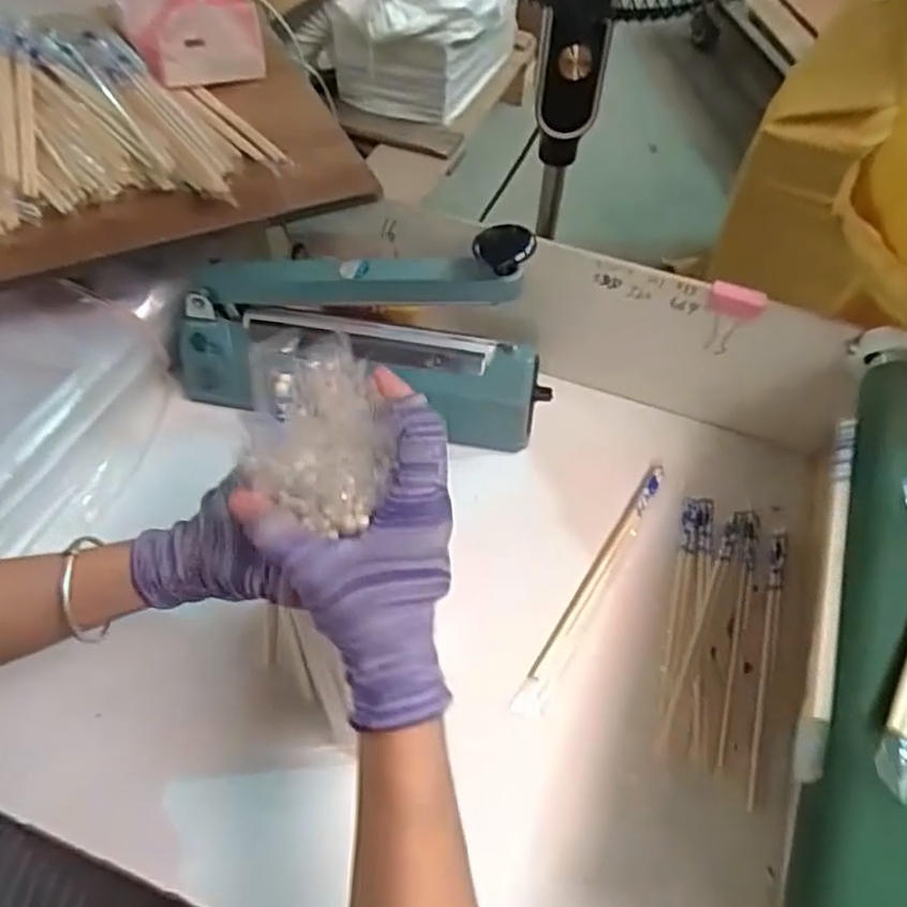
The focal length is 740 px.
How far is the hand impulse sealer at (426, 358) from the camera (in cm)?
60.7
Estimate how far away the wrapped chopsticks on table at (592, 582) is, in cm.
57.8
